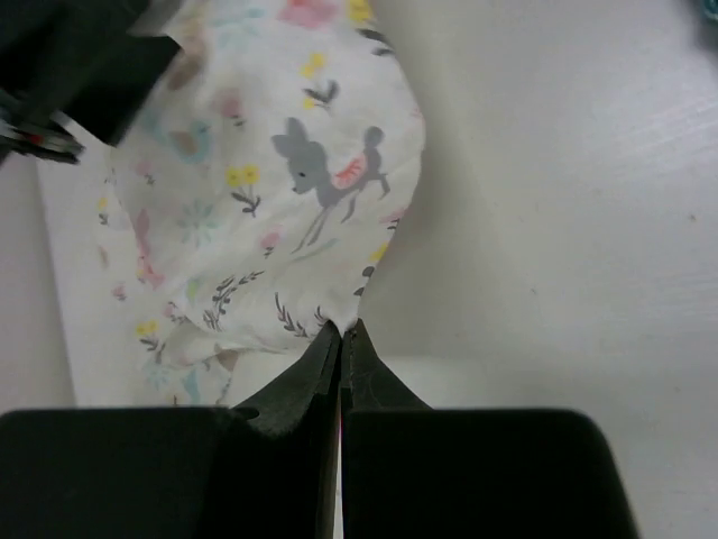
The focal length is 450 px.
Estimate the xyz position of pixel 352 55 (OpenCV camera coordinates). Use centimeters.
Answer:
(-0.4, -11.1, 22.6)

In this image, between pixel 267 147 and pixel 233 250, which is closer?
pixel 267 147

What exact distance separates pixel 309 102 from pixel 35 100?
128 mm

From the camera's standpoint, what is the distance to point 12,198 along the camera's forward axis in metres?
0.691

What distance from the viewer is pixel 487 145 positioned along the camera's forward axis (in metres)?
0.275

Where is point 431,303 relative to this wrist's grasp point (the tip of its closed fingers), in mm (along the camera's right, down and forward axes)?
(54, 2, 158)

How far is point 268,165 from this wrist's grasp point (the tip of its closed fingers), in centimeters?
15.1

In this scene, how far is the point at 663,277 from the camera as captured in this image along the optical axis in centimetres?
22.7

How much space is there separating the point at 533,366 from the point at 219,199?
0.225m

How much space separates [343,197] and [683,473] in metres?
0.230

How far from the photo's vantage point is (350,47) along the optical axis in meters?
0.226

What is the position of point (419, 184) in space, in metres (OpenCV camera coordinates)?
(0.040, -0.060, 0.305)

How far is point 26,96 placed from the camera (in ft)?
0.648

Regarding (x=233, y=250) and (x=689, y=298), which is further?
(x=233, y=250)

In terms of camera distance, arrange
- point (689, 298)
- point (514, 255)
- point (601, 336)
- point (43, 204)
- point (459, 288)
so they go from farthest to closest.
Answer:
point (43, 204) → point (459, 288) → point (514, 255) → point (601, 336) → point (689, 298)

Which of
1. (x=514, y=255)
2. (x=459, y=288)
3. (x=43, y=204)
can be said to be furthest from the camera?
(x=43, y=204)

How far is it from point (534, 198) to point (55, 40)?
0.257 meters

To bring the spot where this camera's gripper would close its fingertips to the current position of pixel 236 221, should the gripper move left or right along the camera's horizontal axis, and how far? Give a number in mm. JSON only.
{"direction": "left", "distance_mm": 75}

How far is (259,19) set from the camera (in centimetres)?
24.8

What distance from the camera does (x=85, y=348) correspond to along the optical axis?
0.644 meters

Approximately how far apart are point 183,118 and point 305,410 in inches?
10.22

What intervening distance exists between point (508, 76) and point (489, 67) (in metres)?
0.014

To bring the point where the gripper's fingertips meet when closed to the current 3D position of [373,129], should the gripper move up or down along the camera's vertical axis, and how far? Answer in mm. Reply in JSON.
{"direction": "up", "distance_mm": 92}

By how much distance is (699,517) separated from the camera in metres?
0.226

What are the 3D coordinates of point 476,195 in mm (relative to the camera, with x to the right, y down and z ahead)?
(73, -49, 282)

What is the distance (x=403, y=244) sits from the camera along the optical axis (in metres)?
0.316
